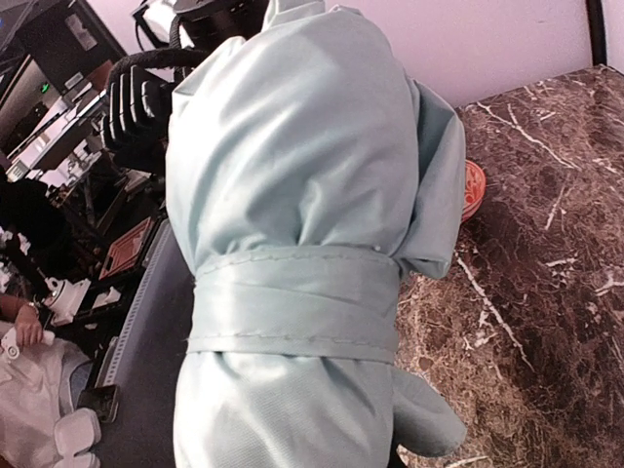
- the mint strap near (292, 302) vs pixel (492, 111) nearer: The mint strap near (292, 302).
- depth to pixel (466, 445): 7cm.
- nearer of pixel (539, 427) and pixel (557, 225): Pixel (539, 427).
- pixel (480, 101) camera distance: 58cm.
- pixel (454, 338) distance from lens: 33cm.
